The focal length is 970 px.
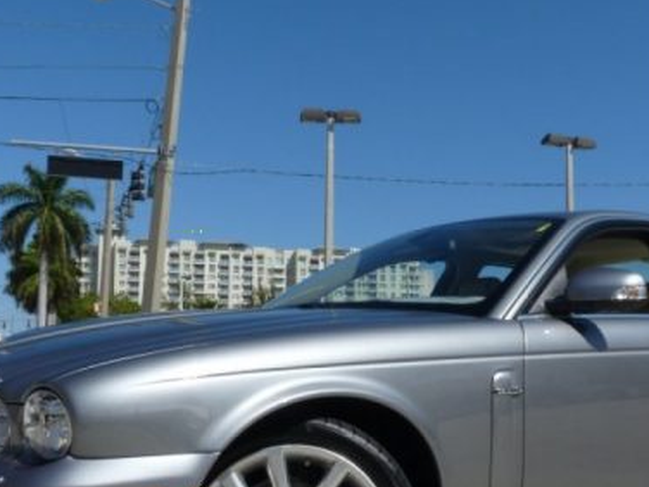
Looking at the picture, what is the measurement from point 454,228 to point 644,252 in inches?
32.1

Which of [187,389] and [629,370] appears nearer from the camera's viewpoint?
[187,389]

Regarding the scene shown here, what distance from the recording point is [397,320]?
10.3 feet

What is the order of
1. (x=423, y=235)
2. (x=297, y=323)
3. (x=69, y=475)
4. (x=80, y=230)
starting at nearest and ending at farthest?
(x=69, y=475) < (x=297, y=323) < (x=423, y=235) < (x=80, y=230)

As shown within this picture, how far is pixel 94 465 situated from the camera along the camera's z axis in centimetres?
245

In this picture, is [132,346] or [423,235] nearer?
[132,346]

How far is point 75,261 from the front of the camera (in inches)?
2442

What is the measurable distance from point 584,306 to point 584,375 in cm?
26

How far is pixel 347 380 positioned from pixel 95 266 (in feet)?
245

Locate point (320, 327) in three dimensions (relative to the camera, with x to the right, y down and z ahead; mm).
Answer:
(-13, 257, 2955)

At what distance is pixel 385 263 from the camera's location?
408 centimetres

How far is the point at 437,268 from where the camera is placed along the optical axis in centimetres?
387

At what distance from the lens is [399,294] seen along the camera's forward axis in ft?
12.3

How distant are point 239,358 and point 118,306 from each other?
233 feet

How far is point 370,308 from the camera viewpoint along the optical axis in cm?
362

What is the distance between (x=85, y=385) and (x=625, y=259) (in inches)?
95.1

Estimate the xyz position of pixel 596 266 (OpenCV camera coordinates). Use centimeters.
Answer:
(100, 8, 349)

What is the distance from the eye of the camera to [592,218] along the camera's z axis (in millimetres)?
3755

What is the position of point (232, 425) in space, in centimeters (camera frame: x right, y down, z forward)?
(-25, 49, 261)

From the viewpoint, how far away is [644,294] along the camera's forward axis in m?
3.65

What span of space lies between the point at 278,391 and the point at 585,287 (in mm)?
1208

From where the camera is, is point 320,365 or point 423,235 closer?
point 320,365

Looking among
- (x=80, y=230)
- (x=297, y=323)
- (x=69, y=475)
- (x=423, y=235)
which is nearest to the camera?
(x=69, y=475)
